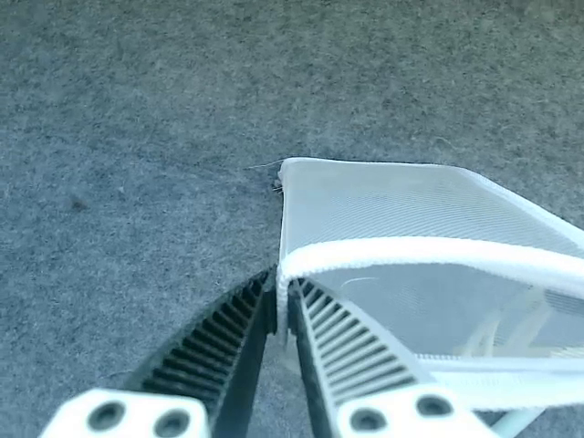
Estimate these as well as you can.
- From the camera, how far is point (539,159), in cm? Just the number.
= 30.9
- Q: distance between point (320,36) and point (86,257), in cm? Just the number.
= 24.1
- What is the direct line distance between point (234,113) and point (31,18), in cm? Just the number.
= 18.6
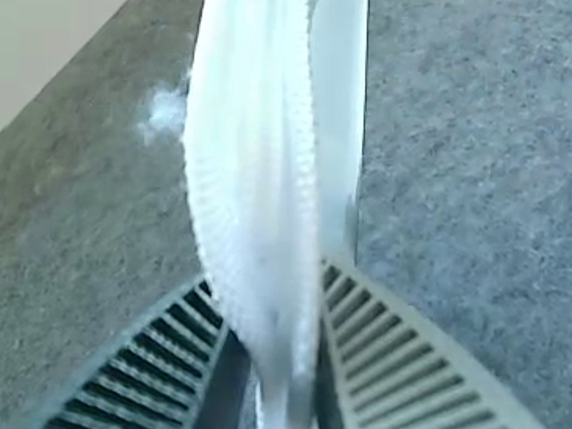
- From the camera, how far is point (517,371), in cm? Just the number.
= 26.5
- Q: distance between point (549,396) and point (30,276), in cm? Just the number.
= 29.1
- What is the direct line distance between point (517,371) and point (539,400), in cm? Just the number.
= 1.2
